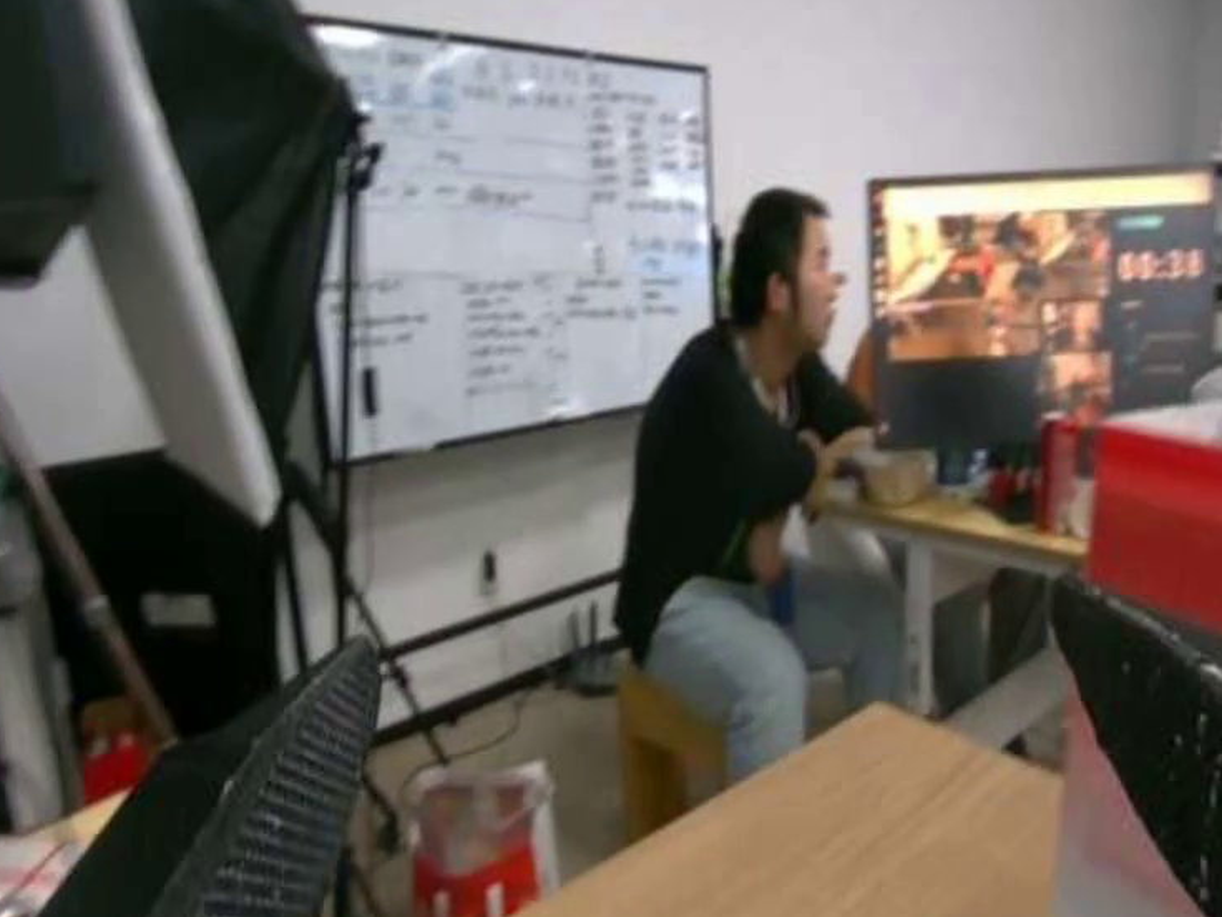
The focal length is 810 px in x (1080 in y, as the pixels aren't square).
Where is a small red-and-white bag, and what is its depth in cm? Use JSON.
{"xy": [479, 861], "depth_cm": 164.4}
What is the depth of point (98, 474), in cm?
208.1
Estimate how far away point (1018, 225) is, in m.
1.409
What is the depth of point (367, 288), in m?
2.220
